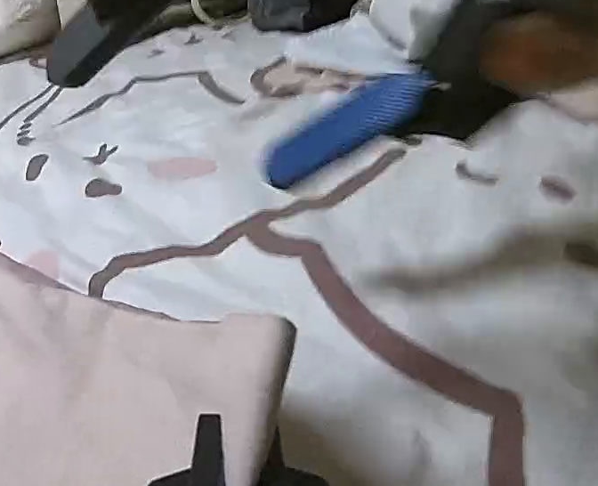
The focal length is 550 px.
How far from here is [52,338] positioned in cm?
22.5

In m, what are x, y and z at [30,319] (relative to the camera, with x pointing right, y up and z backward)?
(-0.127, -0.035, -0.237)

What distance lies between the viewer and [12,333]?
232 millimetres

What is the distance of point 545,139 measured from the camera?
0.982 ft

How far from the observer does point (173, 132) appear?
0.38 metres

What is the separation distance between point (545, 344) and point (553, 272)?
4.1 centimetres

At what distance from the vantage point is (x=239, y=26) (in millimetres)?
571

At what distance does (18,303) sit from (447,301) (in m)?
0.20

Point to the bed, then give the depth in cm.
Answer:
[461,251], 23.7 cm

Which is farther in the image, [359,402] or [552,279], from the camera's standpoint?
[552,279]

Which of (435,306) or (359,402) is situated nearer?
(359,402)

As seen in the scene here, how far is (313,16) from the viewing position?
1.612ft

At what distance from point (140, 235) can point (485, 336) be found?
18.1 cm

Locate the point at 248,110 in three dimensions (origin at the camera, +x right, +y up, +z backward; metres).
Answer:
(-0.035, 0.096, -0.389)

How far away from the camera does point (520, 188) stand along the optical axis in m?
0.27

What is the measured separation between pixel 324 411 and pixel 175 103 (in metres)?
0.31

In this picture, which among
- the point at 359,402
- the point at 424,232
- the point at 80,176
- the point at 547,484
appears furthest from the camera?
the point at 80,176

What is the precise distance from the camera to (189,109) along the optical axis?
0.41m
